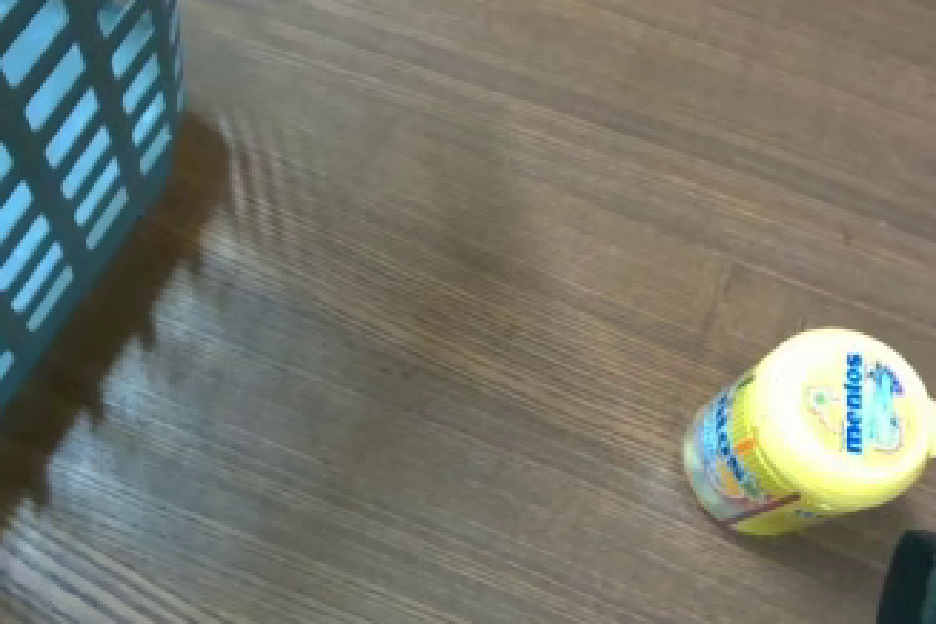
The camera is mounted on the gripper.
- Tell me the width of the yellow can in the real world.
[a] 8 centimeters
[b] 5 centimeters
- b
